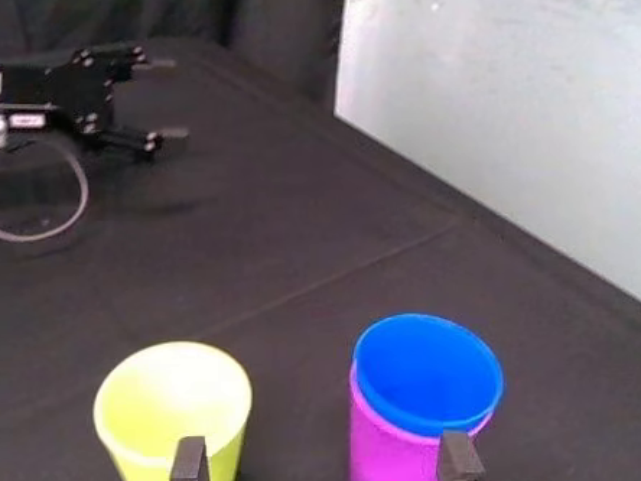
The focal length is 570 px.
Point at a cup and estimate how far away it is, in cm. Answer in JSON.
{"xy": [173, 390], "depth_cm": 26.8}
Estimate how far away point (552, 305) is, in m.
0.428
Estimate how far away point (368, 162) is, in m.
0.589
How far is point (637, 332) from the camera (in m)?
0.408
